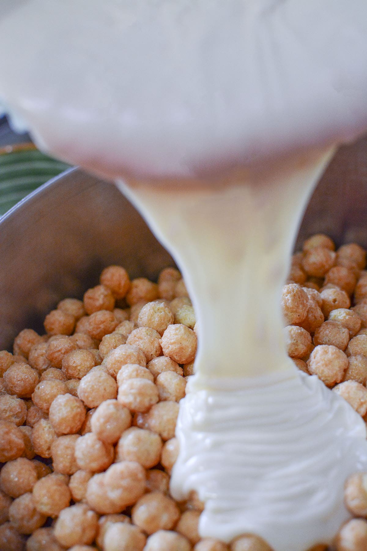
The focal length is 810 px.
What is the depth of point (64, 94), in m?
0.186
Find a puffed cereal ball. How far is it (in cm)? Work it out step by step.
Location: (116, 488)
Edges: (89, 504), (144, 470)
Size in pixels = sqrt((144 - 89)^2 + (504 - 470)^2) = 65 px
Physical size: about 1.8 cm
Distance = focal length * physical size / size in pixels = 810 * 1.8 / 65 = 22.4 cm
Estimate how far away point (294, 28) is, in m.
0.191
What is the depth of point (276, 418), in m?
0.226
